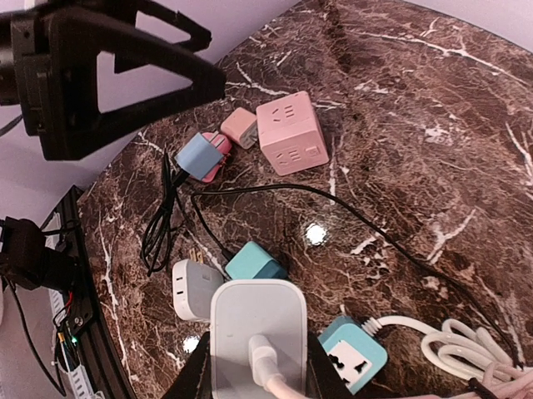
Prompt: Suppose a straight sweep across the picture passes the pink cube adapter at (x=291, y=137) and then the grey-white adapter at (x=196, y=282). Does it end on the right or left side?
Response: left

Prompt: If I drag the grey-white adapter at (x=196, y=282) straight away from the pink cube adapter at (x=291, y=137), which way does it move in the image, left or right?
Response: left

